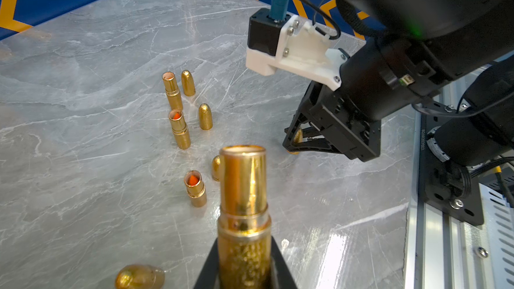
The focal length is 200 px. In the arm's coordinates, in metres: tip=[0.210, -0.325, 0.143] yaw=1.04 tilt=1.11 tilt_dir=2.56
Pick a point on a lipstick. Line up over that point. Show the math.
Lipstick: at (243, 205)
Going straight down, the gripper lands at: (245, 245)
Offset right in the picture ≈ -0.005 m
Offset up in the picture ≈ 0.004 m
Picture right, in the arm's axes = (cos(yaw), sin(yaw)) = (cos(1.04), sin(1.04)) = (0.506, 0.862)
Picture up, in the arm's axes = (-sin(yaw), cos(yaw)) = (-0.862, 0.506)
Move = offset right · picture right + offset up · picture up = -0.005 · (0.506, 0.862) + 0.004 · (-0.862, 0.506) = (-0.006, -0.002) m
Goal = tip + move = (0.210, -0.325) + (-0.006, -0.002) = (0.204, -0.327) m
Distance to move = √((-0.006)² + (-0.002)²) = 0.006 m
Lined up to begin with (within 0.02 m)? 0.006 < 0.02, so yes
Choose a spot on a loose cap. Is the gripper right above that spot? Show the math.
Loose cap: at (205, 116)
Going straight down, the gripper lands at: (245, 245)
Offset right in the picture ≈ -0.044 m
Offset up in the picture ≈ 0.164 m
Picture right, in the arm's axes = (cos(yaw), sin(yaw)) = (cos(1.04), sin(1.04)) = (0.506, 0.862)
Picture up, in the arm's axes = (-sin(yaw), cos(yaw)) = (-0.862, 0.506)
Move = offset right · picture right + offset up · picture up = -0.044 · (0.506, 0.862) + 0.164 · (-0.862, 0.506) = (-0.164, 0.045) m
Goal = tip + move = (0.210, -0.325) + (-0.164, 0.045) = (0.046, -0.280) m
Distance to move = √((-0.164)² + 0.045²) = 0.170 m
Lined up (within 0.02 m)? 0.170 ≥ 0.02, so no
